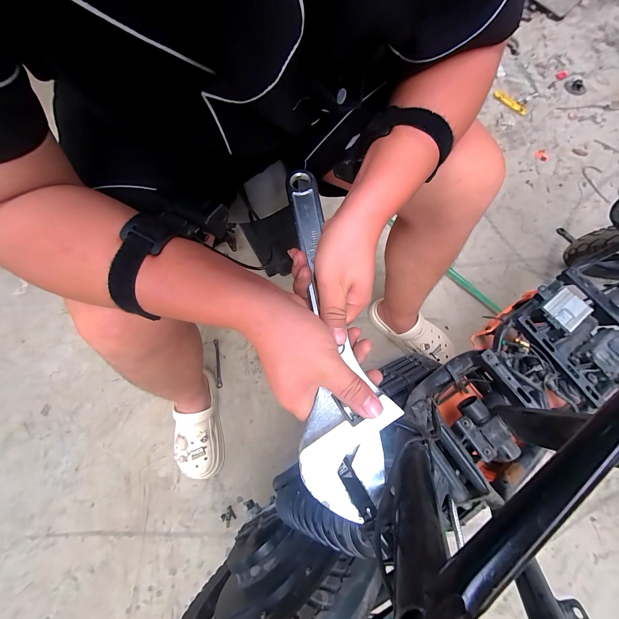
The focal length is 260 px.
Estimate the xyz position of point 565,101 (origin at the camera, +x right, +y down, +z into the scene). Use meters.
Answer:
(0.987, -0.804, 1.017)

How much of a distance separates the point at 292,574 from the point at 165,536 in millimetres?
466

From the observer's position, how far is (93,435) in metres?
0.70

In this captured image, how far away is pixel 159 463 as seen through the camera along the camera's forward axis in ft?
2.25

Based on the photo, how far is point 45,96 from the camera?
0.22m

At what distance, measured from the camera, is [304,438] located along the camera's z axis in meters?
0.22

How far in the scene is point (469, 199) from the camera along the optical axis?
33.7 cm

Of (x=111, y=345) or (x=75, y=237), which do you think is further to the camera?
(x=111, y=345)

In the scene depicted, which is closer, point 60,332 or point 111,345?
point 111,345

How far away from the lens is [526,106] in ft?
3.29

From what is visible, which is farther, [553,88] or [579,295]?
[553,88]

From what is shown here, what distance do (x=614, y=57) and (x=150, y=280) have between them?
1.96 meters

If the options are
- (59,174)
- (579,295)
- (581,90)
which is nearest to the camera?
(59,174)

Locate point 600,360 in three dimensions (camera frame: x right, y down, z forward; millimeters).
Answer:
(567, 100, 513)

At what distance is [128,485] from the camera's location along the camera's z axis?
668mm

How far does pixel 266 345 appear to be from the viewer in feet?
0.69

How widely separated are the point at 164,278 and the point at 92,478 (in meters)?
0.78

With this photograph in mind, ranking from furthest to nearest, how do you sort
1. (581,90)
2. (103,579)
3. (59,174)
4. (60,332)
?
(581,90) > (60,332) > (103,579) > (59,174)

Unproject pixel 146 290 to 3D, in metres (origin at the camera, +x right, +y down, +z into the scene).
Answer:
(-0.132, -0.016, 0.213)

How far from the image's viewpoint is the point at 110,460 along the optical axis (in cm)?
68.2

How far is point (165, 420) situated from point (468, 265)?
40.31 inches

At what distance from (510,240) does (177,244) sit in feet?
3.37

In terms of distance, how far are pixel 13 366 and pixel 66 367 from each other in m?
0.14
